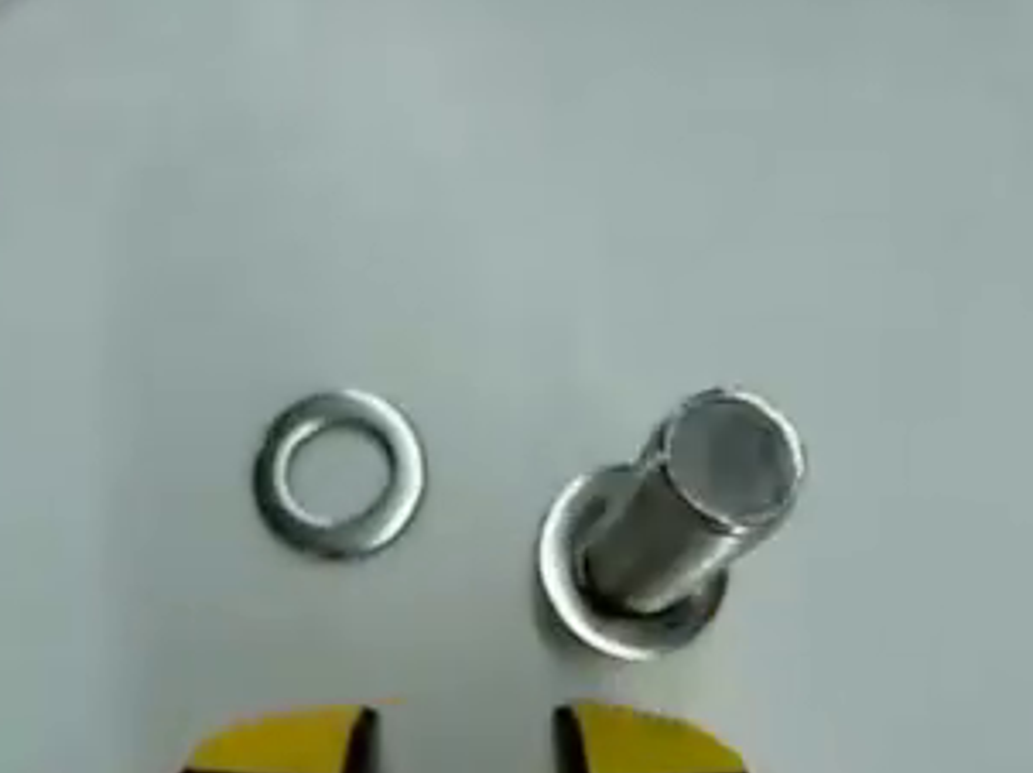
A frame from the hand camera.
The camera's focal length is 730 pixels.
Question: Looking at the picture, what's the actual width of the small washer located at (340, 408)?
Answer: ~3.6 cm.

